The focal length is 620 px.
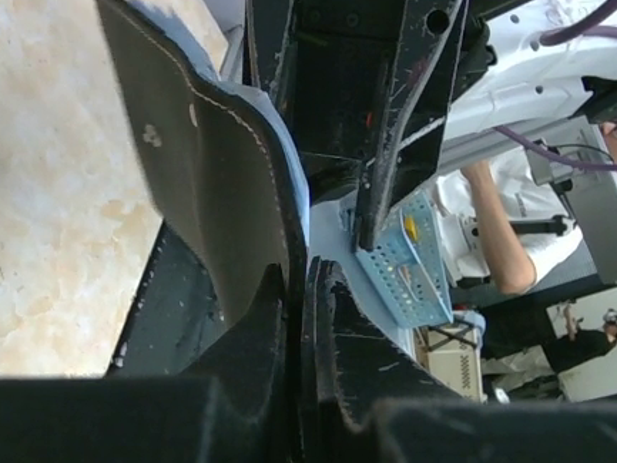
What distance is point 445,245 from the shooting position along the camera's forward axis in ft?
4.960

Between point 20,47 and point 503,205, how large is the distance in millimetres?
1297

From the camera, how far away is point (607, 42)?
0.418 meters

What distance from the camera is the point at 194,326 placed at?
44.9 centimetres

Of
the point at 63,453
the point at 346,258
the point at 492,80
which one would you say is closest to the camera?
the point at 63,453

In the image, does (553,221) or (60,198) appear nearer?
(60,198)

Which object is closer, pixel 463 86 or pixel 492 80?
pixel 463 86

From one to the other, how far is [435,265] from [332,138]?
0.840 meters

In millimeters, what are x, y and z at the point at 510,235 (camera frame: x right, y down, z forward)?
(475, 9, 1447)

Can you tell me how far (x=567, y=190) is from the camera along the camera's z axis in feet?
3.646

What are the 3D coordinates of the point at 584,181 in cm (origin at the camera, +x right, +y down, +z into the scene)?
(48.9, -8.9, 108.3)

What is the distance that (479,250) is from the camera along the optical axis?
60.79 inches

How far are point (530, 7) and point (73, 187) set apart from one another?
0.316 m

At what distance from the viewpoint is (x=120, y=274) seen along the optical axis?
398 mm

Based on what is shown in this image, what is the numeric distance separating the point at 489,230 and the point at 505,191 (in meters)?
0.118

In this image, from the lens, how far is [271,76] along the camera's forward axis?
207mm

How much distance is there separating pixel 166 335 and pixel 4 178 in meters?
0.147

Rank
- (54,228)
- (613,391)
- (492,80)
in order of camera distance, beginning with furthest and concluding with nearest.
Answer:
(613,391) → (492,80) → (54,228)

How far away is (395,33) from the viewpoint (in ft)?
0.736

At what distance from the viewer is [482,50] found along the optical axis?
13.86 inches

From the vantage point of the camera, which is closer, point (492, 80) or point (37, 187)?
point (37, 187)

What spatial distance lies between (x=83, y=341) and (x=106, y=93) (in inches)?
7.60

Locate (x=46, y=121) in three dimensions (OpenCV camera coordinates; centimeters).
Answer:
(-16.2, -6.8, 37.7)
